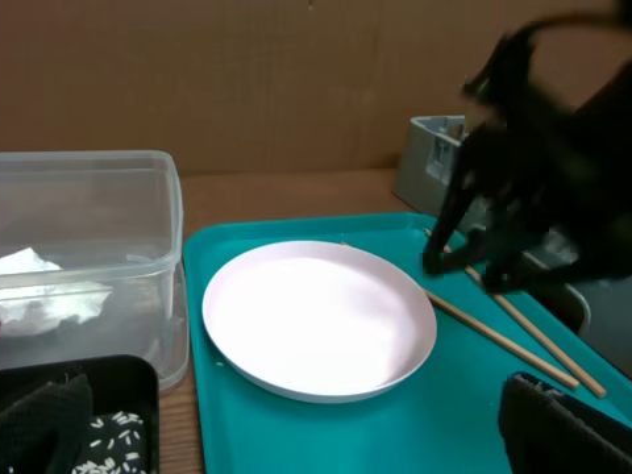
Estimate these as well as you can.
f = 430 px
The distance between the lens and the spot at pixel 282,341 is 33.2 cm.
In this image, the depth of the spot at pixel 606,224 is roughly 19.4 cm.
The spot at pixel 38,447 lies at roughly 7.6 cm from the camera.
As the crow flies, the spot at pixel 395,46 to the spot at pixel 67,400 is 61.9 cm.
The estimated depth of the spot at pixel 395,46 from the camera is 60.1 cm.
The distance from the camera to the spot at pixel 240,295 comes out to 36.6 cm.
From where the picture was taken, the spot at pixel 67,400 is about 8.4 cm away.
